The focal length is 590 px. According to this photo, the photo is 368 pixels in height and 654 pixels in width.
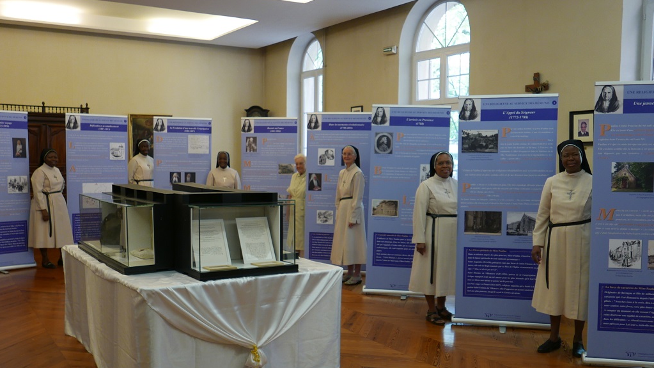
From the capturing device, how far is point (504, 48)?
7.82m

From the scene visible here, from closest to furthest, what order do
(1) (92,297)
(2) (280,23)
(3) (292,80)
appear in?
1. (1) (92,297)
2. (2) (280,23)
3. (3) (292,80)

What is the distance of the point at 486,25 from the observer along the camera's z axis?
26.5 ft

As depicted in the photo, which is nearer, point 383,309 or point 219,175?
point 383,309

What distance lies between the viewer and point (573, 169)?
4745mm

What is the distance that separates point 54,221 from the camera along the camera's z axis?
8.24 meters

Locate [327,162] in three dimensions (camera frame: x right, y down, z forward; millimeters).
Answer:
(-1, -280, 7985)

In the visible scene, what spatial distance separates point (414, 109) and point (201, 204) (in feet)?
12.3

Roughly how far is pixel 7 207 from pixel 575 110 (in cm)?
750

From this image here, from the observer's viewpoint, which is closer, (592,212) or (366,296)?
(592,212)

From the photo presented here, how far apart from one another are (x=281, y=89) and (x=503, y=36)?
587 cm

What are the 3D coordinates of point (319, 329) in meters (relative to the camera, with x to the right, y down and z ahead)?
(-0.05, 1.03, 4.13)

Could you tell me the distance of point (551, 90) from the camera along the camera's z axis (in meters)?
7.20

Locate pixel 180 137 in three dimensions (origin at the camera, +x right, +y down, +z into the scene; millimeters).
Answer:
(-2362, -747, 9536)

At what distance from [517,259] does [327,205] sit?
311 cm

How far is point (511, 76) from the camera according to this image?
7.72 m

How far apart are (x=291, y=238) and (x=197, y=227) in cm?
66

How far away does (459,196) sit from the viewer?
5563mm

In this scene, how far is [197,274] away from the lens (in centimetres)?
369

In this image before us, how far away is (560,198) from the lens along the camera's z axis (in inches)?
188

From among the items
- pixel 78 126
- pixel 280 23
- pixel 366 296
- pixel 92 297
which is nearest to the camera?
pixel 92 297

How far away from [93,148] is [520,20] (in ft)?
20.4

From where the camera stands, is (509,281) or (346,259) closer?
(509,281)
